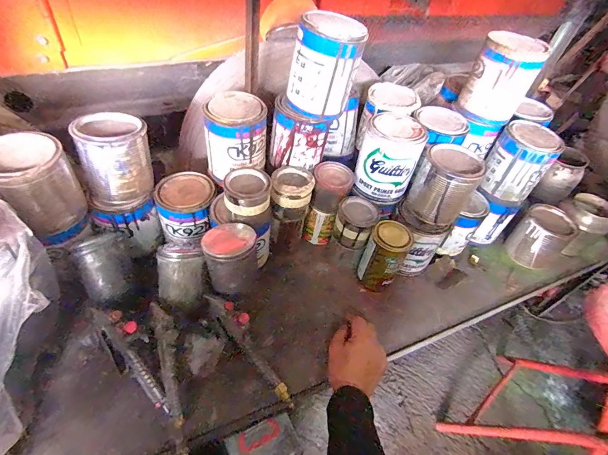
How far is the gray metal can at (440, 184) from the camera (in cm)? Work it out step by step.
Edges: (462, 147), (424, 222)
Physical size: about 14.9 cm
Apparent size = sqrt((462 - 424)^2 + (222 - 147)^2) = 84 px
Focal length: about 340 px
Depth = focal length * physical size / apparent size = 340 * 14.9 / 84 = 60.3 cm
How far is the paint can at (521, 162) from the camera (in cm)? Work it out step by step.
Edges: (542, 125), (495, 198)
Physical size: about 17.2 cm
Apparent size = sqrt((542 - 495)^2 + (198 - 125)^2) = 87 px
Depth = focal length * physical size / apparent size = 340 * 17.2 / 87 = 67.2 cm
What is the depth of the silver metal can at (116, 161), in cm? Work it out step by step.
Edges: (111, 112), (111, 211)
Physical size: about 15.8 cm
Apparent size = 211 - 112 = 99 px
Depth = focal length * physical size / apparent size = 340 * 15.8 / 99 = 54.3 cm
